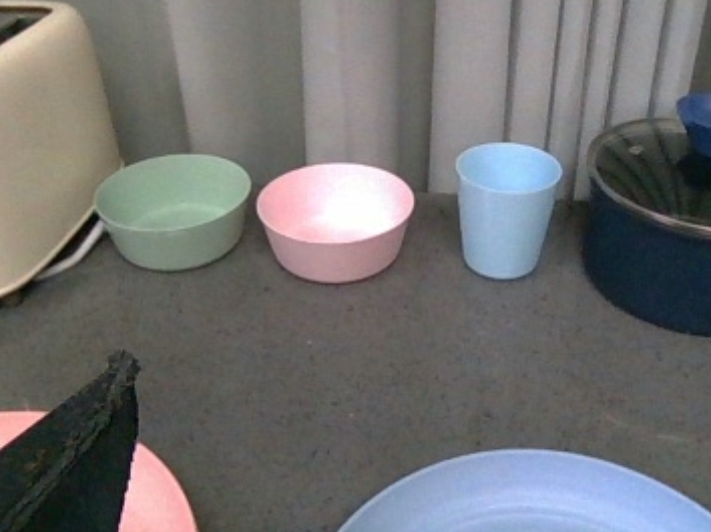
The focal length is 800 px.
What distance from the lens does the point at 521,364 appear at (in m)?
0.51

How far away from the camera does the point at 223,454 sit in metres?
0.46

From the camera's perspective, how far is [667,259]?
0.51m

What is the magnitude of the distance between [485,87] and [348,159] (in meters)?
0.13

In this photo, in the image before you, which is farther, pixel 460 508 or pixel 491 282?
pixel 491 282

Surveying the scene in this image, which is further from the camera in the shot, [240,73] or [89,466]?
[240,73]

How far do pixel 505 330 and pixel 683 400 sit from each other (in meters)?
0.12

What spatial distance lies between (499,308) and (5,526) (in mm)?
505

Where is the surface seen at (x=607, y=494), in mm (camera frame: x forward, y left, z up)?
(403, -127, -115)

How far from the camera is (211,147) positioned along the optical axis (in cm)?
70.3

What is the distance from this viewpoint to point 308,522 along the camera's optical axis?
41.9cm

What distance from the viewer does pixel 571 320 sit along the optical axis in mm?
549

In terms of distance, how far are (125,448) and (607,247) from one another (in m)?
0.49

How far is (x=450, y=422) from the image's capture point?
0.47 m

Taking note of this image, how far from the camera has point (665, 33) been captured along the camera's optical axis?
60.1cm

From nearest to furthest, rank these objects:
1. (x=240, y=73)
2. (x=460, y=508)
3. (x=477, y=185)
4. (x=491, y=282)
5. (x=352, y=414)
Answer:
(x=460, y=508), (x=352, y=414), (x=477, y=185), (x=491, y=282), (x=240, y=73)

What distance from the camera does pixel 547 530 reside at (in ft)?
1.31

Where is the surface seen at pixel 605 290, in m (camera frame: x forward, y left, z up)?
(0.566, -0.179, -0.017)

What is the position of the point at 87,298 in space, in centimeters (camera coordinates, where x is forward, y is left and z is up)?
(57.9, 19.0, -2.2)

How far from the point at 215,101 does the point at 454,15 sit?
21.4 centimetres

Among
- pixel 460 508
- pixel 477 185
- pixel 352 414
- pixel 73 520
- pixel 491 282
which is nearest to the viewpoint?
pixel 73 520

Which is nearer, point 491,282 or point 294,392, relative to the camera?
point 294,392

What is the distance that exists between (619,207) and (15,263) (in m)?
0.41
